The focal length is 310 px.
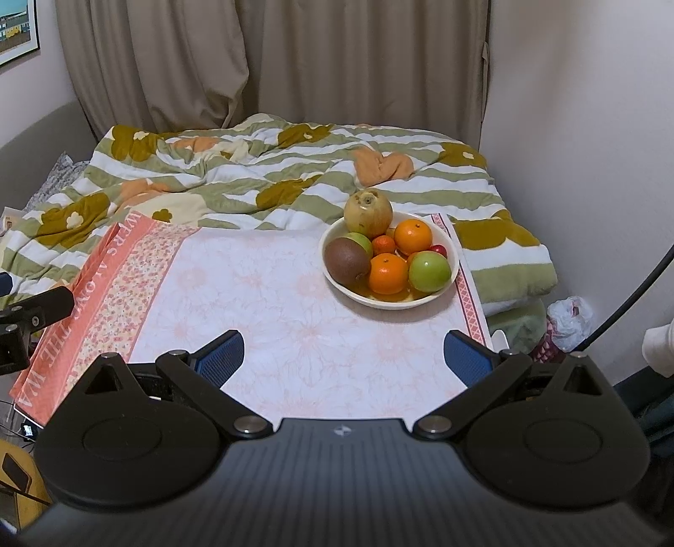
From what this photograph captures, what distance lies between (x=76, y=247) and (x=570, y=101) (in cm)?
162.0

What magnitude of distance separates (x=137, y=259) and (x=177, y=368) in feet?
1.67

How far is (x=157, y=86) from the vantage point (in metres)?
1.17

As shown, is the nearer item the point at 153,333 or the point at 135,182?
the point at 153,333

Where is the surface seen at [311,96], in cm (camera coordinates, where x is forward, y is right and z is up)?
(138.9, -14.5, 79.4)

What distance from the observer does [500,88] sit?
105.3 centimetres

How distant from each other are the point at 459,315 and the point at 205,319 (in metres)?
0.34

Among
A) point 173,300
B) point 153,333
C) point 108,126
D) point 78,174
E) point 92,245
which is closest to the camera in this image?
point 153,333

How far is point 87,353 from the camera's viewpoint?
33.5cm

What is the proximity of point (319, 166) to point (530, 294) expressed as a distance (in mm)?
756

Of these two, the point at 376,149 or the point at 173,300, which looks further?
the point at 376,149

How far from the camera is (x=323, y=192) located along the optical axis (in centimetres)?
86.4

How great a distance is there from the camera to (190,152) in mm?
1078

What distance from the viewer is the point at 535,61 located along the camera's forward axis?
2.493 ft

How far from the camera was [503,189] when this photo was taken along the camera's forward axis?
1.16 meters

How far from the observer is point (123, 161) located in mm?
996

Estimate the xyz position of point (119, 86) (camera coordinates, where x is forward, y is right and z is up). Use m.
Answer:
(1.152, -1.157, 0.899)

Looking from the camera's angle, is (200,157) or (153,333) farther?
(200,157)

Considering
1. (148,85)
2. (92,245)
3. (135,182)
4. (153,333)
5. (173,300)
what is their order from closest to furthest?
(153,333) < (173,300) < (92,245) < (135,182) < (148,85)

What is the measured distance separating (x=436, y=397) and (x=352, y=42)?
1413 millimetres

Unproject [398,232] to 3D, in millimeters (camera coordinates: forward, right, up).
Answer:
(458, 85, 39)

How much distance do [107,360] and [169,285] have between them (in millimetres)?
413

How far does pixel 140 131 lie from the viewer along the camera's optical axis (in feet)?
3.45
